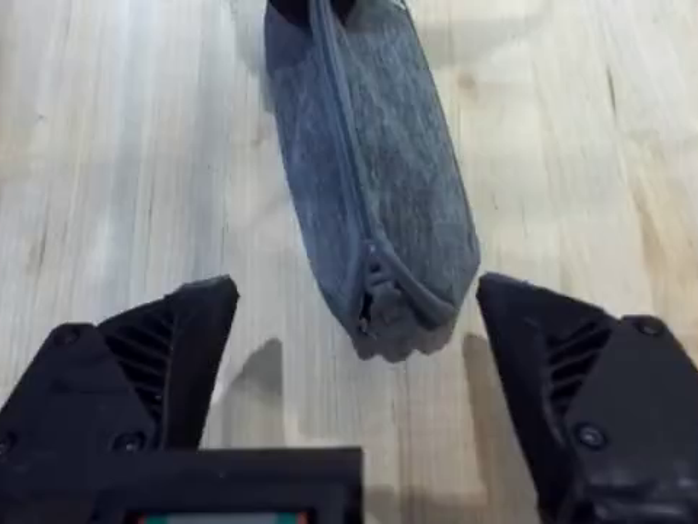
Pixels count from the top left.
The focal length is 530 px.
camera to point (5, 169) distance pls
(Unit: millimeters) Answer: 322
I'd like the distance from the camera to point (697, 64). (Unit: millimeters) Answer: 313
What distance is point (293, 163) from the camera at in millimeters? Answer: 269
Measure the straight-line distance from point (407, 451) to point (535, 270). (Unit: millimeters) Answer: 117
